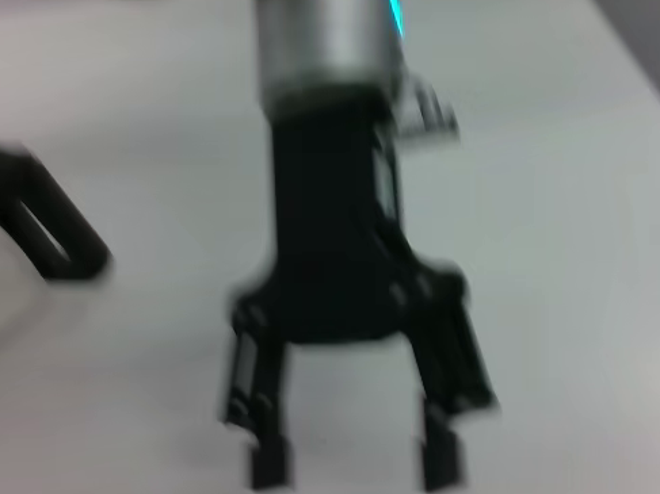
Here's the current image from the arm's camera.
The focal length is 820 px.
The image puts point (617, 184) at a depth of 51 centimeters.
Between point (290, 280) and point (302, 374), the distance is 15 centimeters.
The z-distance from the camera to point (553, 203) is 50 centimeters.
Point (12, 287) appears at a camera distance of 48 centimeters.
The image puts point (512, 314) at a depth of 44 centimeters.
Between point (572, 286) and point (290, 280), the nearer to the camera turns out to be point (290, 280).
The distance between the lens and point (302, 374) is 43 centimeters.
